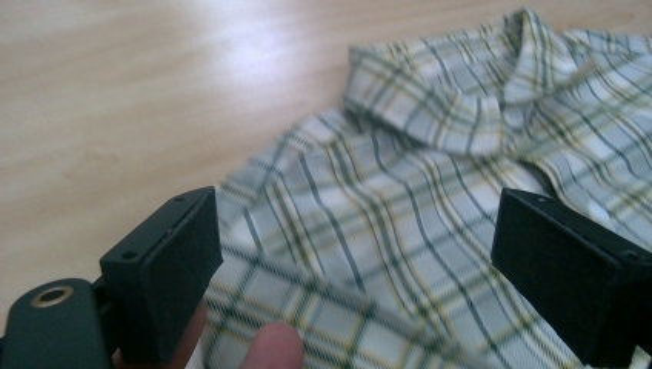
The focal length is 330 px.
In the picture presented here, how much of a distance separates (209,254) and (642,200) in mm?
191

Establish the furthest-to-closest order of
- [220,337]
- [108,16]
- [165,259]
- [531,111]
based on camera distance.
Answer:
[108,16]
[531,111]
[220,337]
[165,259]

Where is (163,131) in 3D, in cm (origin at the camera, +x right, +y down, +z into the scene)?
(-7.7, -2.5, 15.8)

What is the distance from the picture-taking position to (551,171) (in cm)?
15.7

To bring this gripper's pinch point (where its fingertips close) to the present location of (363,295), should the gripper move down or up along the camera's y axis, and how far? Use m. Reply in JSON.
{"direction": "down", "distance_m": 0.034}

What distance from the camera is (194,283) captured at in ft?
0.25

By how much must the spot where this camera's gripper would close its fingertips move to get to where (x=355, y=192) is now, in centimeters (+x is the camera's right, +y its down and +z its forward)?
(0.3, -0.4, 3.1)

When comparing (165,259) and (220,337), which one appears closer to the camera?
(165,259)

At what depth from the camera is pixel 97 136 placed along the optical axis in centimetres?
15.5

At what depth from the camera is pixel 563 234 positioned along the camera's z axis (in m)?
0.07

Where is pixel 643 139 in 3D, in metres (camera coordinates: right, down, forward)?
(0.168, -0.024, 0.176)

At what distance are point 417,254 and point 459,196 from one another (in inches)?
1.39

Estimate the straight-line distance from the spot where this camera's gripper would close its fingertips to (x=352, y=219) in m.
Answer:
0.03

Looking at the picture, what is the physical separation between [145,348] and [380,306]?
3.22 inches

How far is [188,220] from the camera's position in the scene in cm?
7.3

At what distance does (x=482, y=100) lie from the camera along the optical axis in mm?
162

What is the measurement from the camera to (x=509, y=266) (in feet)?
0.28

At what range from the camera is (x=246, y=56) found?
19.1 centimetres

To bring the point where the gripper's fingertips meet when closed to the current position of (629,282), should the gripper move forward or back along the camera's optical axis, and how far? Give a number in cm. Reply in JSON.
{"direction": "back", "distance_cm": 5.6}

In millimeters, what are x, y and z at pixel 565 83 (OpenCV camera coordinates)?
(130, -55, 181)

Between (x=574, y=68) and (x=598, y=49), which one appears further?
(x=598, y=49)

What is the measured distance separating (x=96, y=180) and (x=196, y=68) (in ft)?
0.26

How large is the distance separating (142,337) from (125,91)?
15.1 centimetres

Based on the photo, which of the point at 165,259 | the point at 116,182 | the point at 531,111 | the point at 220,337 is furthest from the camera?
the point at 531,111

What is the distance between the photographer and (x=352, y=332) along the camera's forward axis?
0.382 ft

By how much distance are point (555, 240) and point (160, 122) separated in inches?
6.43

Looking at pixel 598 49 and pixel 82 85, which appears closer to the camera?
pixel 82 85
